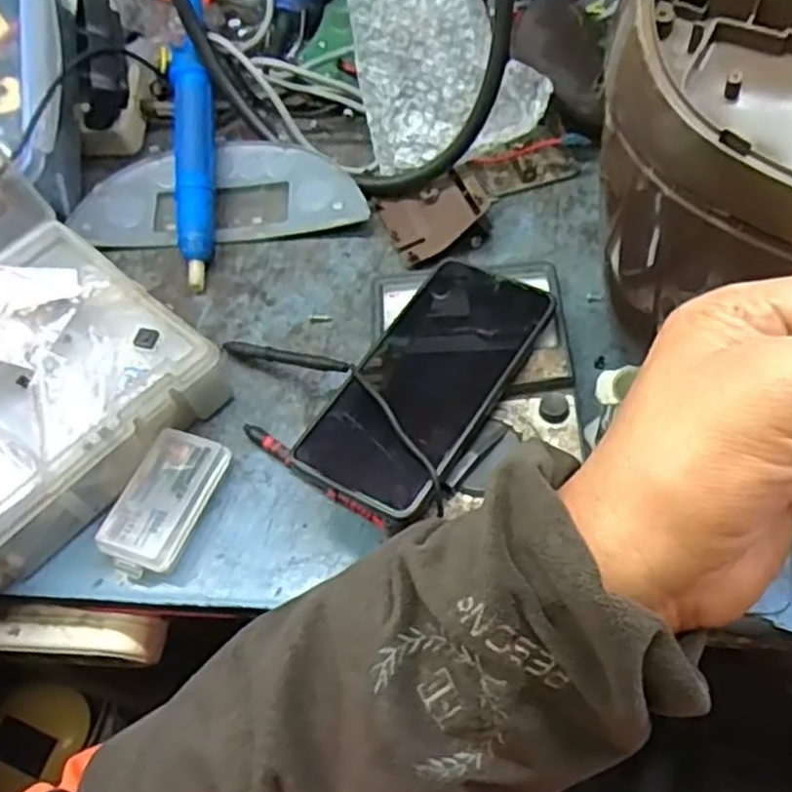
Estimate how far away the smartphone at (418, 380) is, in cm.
40.8
